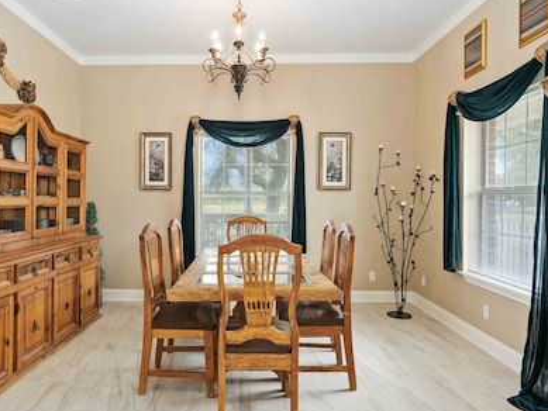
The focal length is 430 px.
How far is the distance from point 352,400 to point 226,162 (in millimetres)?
3341

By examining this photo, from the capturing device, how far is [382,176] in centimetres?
536

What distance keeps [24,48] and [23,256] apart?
7.25 feet

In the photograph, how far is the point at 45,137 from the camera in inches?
139

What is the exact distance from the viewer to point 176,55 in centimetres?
514

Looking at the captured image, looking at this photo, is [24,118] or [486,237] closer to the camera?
[24,118]

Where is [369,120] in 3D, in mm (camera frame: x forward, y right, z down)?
(5358, 1167, -1056)

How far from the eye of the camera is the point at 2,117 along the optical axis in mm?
2875

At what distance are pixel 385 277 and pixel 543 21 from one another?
3.20 m

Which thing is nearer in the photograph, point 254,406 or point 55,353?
point 254,406

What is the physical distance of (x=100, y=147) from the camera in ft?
17.0

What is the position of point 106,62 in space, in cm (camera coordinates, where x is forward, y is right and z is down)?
(516, -210, -179)

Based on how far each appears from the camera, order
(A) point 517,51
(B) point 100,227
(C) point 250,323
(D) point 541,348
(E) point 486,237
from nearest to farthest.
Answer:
1. (C) point 250,323
2. (D) point 541,348
3. (A) point 517,51
4. (E) point 486,237
5. (B) point 100,227

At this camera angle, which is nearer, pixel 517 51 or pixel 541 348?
pixel 541 348

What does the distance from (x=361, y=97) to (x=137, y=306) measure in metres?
3.72

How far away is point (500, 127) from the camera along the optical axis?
12.3ft

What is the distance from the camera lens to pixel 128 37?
14.9 feet

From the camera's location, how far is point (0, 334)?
2696 mm

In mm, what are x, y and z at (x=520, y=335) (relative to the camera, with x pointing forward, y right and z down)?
(3329, 1829, 974)

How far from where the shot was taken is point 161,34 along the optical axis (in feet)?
14.7

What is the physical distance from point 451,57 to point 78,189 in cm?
402

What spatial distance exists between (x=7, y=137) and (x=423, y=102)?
14.1 feet

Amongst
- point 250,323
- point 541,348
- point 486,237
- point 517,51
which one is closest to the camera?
point 250,323
